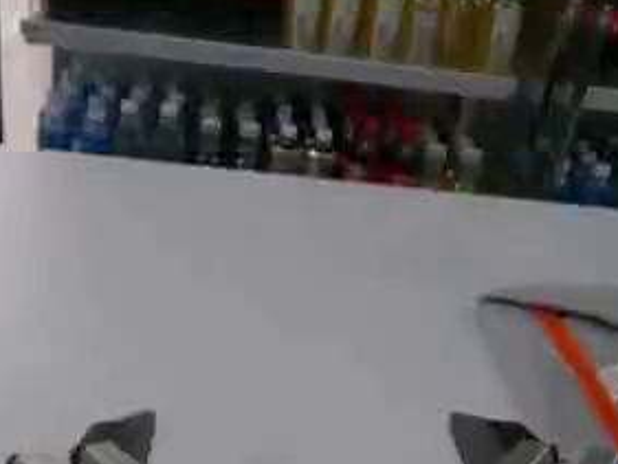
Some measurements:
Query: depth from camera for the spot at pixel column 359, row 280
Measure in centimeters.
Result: approximately 46 centimeters
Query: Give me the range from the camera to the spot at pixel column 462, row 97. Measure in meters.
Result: approximately 1.65 meters
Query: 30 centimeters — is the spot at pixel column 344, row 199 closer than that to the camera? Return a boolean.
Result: false
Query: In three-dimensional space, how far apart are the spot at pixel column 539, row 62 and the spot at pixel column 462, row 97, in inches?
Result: approximately 14 inches
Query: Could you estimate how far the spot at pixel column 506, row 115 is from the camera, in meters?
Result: approximately 1.42 meters
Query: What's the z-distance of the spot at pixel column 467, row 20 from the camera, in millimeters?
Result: approximately 1339 millimeters
